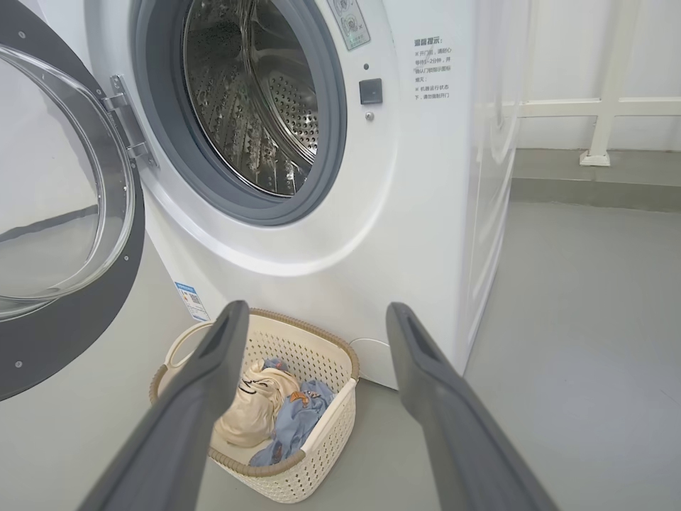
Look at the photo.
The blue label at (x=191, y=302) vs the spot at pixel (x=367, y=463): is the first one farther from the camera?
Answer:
Yes.
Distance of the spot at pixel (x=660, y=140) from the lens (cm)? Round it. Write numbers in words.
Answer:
One hundred twelve centimetres.
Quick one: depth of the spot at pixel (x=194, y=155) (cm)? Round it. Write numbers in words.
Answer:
Fifty-seven centimetres.
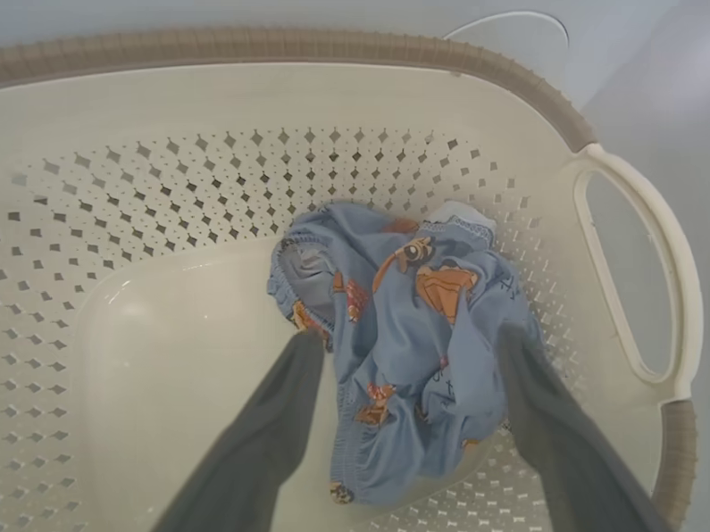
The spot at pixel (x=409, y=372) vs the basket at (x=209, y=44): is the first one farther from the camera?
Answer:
Yes.
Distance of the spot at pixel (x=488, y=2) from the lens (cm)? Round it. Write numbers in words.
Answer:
Twenty centimetres.
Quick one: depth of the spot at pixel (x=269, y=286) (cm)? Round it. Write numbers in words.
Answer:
Thirty centimetres.
